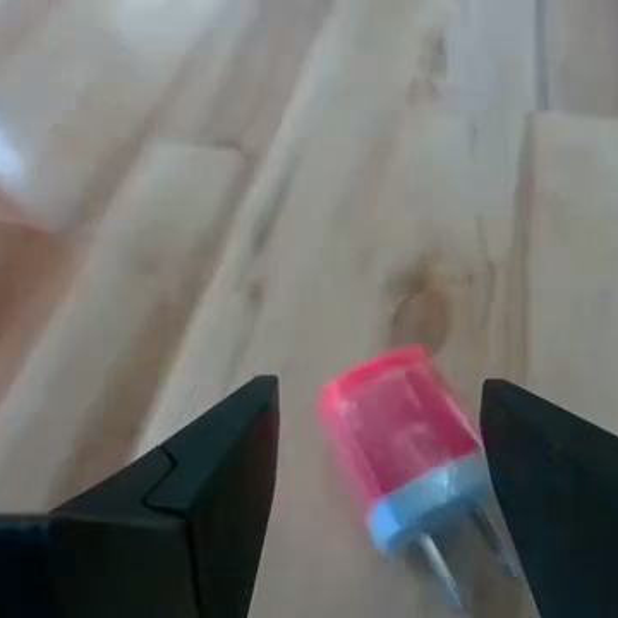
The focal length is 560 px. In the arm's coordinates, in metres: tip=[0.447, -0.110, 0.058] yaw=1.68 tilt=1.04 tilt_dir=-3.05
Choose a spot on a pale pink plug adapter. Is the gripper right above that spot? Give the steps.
Pale pink plug adapter: pixel (400, 450)
Where the gripper would land: (375, 422)
Gap right in the image ≈ 0.004 m
Gap up in the image ≈ -0.007 m
Image right, in the arm's axes = (cos(yaw), sin(yaw)) = (cos(1.68), sin(1.68)) = (-0.109, 0.994)
Image up, in the arm's axes = (-sin(yaw), cos(yaw)) = (-0.994, -0.109)
Move = gap right * image right + gap up * image up = 0.004 * (-0.109, 0.994) + (-0.007) * (-0.994, -0.109) = (0.007, 0.005) m
New position = tip + move = (0.447, -0.110) + (0.007, 0.005) = (0.454, -0.105) m
Length of the move = sqrt(0.007^2 + 0.005^2) = 0.009 m
Lined up (within 0.02 m)? 0.009 < 0.02, so yes
